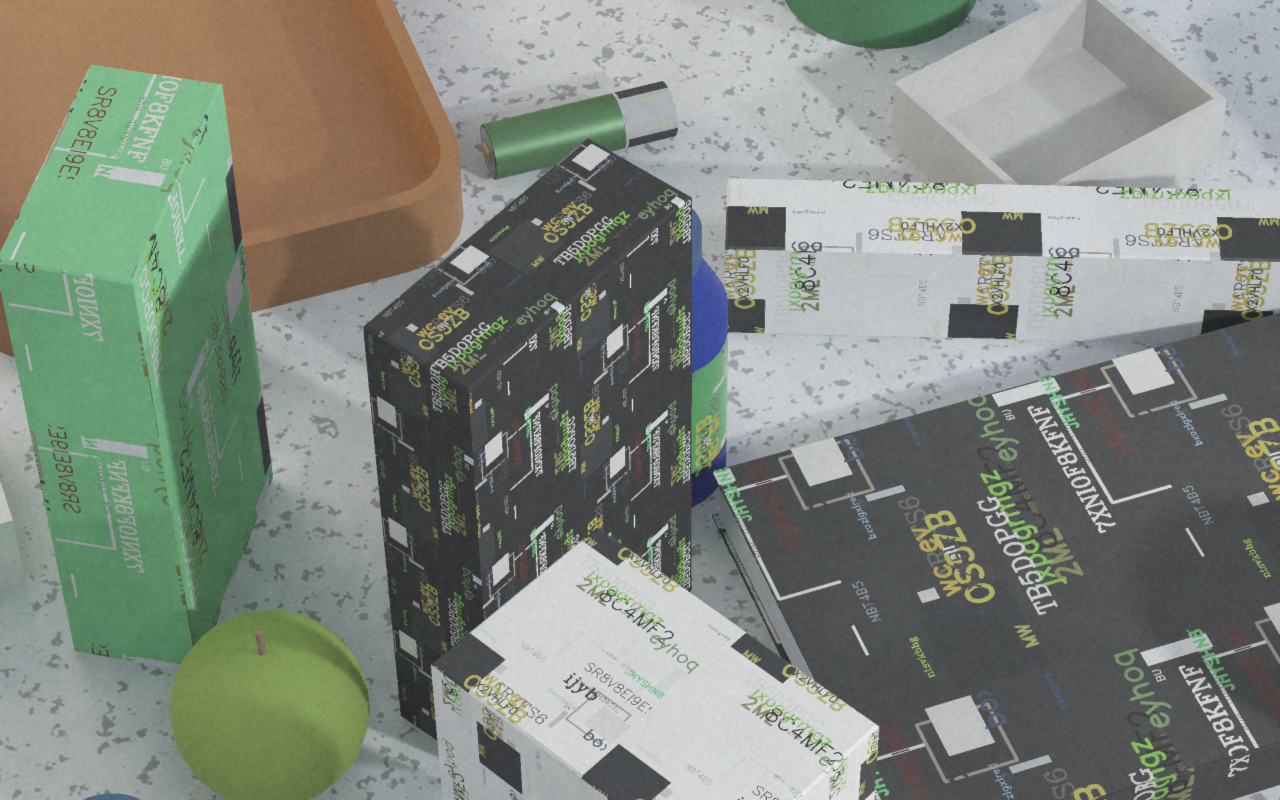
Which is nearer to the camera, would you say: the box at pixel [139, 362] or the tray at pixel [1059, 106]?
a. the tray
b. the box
b.

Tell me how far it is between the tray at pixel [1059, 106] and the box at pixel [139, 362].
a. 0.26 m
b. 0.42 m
b.

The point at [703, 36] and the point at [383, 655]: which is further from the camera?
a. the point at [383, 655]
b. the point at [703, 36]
b.

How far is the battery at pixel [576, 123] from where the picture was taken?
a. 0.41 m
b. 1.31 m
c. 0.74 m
b.

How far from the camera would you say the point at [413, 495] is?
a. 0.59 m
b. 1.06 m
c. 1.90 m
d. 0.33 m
b.

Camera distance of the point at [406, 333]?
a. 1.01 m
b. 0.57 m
a.

